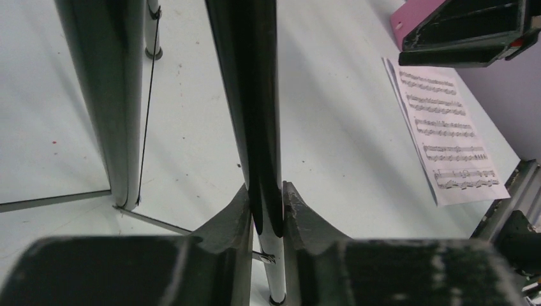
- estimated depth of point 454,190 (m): 0.476
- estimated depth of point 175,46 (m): 0.344
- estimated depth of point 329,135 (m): 0.401
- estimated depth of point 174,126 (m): 0.306
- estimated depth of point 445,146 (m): 0.516
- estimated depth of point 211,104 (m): 0.336
